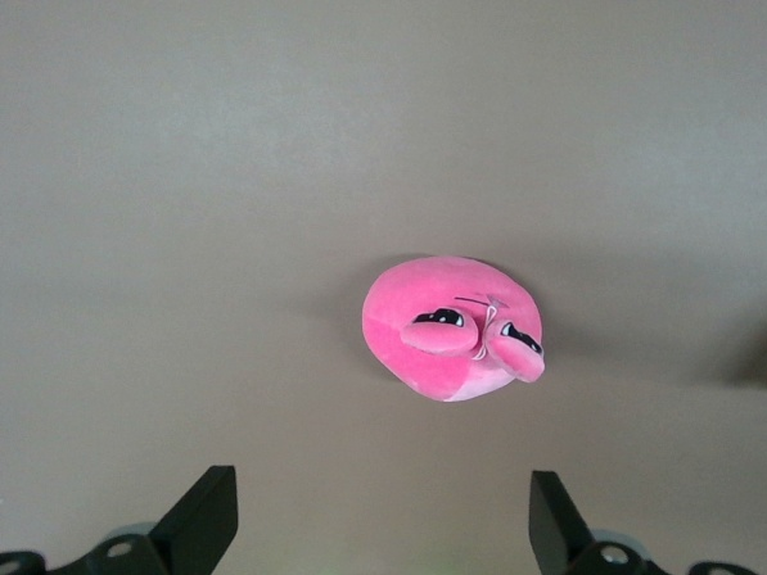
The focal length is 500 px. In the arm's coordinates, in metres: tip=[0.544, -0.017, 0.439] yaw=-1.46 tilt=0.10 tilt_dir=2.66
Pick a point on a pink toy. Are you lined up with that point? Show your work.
Pink toy: at (452, 326)
Where the gripper would land: (419, 338)
Offset right in the image ≈ 0.027 m
Offset up in the image ≈ 0.009 m
Image right, in the arm's axes = (cos(yaw), sin(yaw)) = (cos(-1.46), sin(-1.46)) = (0.111, -0.994)
Image up, in the arm's axes = (-sin(yaw), cos(yaw)) = (0.994, 0.111)
Move = offset right × image right + offset up × image up = 0.027 × (0.111, -0.994) + 0.009 × (0.994, 0.111) = (0.012, -0.026) m
New position = tip + move = (0.544, -0.017) + (0.012, -0.026) = (0.556, -0.043) m
Length of the move = √(0.012² + (-0.026)²) = 0.029 m
Lined up (within 0.02 m)? 0.029 ≥ 0.02, so no
